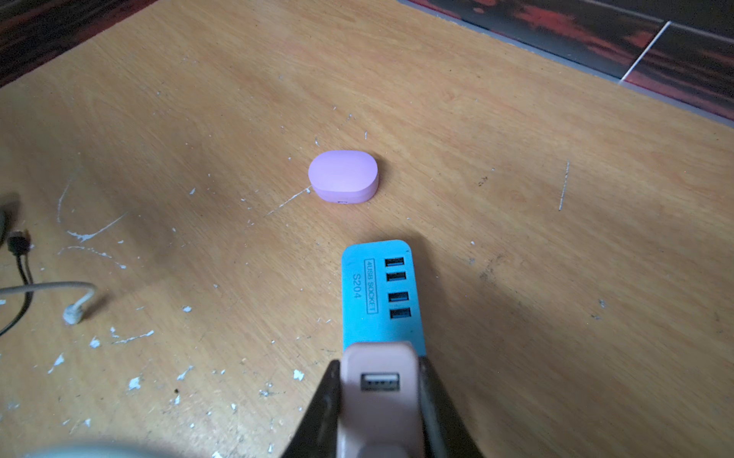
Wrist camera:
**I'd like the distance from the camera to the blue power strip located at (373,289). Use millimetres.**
Estimated at 165 millimetres.

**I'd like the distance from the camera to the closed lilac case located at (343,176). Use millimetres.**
Estimated at 216 millimetres.

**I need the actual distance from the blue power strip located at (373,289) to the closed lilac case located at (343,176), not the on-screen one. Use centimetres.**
Somewhere around 9.6 centimetres.

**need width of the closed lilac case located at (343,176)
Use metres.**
About 0.059 metres across.

